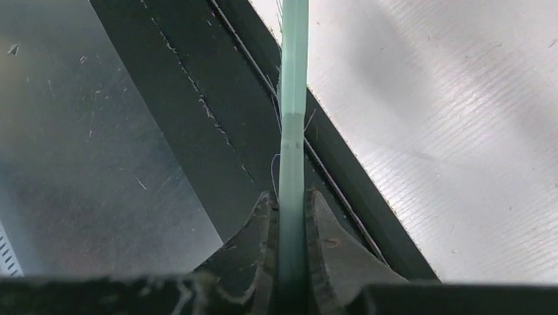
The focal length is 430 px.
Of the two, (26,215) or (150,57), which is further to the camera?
(26,215)

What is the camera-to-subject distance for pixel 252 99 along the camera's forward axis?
41.6 centimetres

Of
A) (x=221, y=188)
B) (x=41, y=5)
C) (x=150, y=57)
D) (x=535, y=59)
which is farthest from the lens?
(x=41, y=5)

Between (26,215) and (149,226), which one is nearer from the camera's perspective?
(149,226)

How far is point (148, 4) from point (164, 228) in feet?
0.81

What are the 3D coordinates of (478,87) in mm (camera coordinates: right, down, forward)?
(151, -53, 315)

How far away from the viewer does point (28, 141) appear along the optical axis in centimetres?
59.0

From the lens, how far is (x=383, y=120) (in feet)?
1.16

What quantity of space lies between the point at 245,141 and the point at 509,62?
0.785 feet

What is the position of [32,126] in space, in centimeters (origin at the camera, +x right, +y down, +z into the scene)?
(-33.1, -4.1, 58.3)

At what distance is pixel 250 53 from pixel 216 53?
1.49 inches

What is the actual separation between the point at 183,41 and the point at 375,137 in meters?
0.23

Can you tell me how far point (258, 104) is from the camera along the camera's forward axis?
0.41m

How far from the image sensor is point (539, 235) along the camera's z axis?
30.2 centimetres

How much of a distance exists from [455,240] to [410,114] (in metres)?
0.11

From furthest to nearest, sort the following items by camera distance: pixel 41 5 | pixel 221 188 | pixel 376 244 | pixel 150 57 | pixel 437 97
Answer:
1. pixel 41 5
2. pixel 150 57
3. pixel 221 188
4. pixel 376 244
5. pixel 437 97

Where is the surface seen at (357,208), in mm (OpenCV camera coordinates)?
(69, 45, 374)

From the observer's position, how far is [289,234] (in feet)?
0.35

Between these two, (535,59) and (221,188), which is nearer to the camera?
(535,59)

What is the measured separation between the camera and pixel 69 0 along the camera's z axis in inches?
20.96

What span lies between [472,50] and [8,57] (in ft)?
1.96

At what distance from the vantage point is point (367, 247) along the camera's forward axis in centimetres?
37.2

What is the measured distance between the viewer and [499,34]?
30.6 cm
